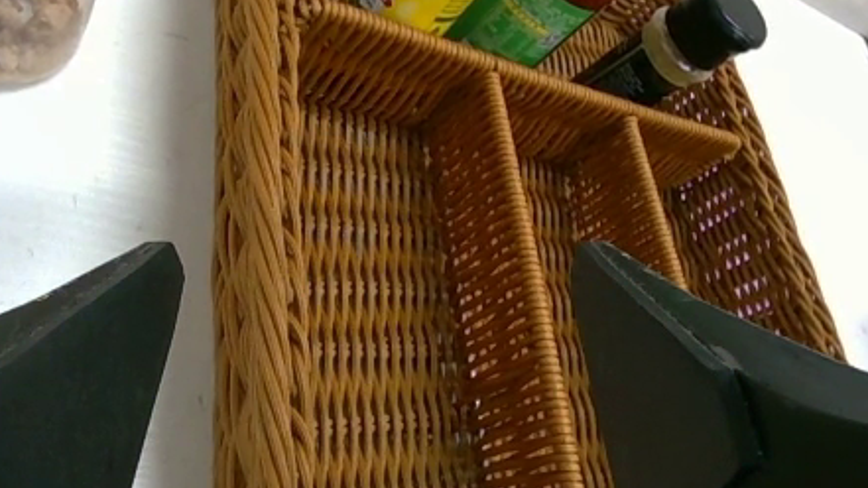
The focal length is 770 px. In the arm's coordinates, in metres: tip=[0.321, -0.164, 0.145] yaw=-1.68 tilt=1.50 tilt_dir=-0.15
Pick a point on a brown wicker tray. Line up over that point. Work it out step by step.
Brown wicker tray: pixel (414, 483)
Going straight down, the gripper lands at: (160, 424)
Offset right in the picture ≈ 0.092 m
Offset up in the picture ≈ -0.006 m
Picture right, in the arm's axes = (cos(yaw), sin(yaw)) = (cos(-1.68), sin(-1.68)) = (-0.109, -0.994)
Picture up, in the arm's axes = (-sin(yaw), cos(yaw)) = (0.994, -0.109)
Move = offset right · picture right + offset up · picture up = 0.092 · (-0.109, -0.994) + (-0.006) · (0.994, -0.109) = (-0.016, -0.091) m
Goal = tip + move = (0.321, -0.164) + (-0.016, -0.091) = (0.305, -0.255) m
Length of the move = √((-0.016)² + (-0.091)²) = 0.092 m
Lined up before moving (within 0.02 m)? 0.092 ≥ 0.02, so no
